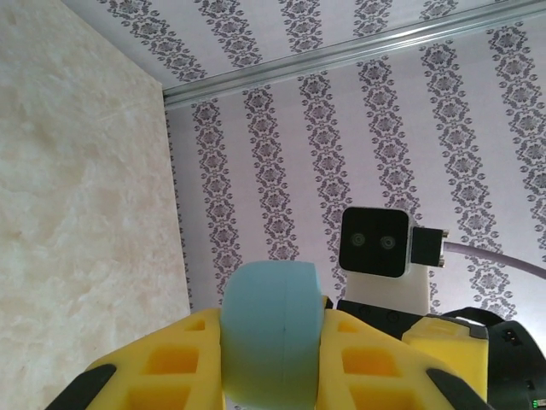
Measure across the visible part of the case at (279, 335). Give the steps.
Real size ≈ 2.3 cm
Endpoints: (221, 335), (320, 335)
Size in pixels = 320 − 221 = 99 px
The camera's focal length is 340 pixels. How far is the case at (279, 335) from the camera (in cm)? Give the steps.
Distance from the camera = focal length × real size ÷ size in pixels = 340 × 2.3 ÷ 99 = 7.9 cm
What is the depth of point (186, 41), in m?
0.648
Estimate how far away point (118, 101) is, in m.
0.583
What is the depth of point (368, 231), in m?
0.210
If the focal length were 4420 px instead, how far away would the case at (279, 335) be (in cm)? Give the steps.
Distance from the camera = focal length × real size ÷ size in pixels = 4420 × 2.3 ÷ 99 = 102.7 cm
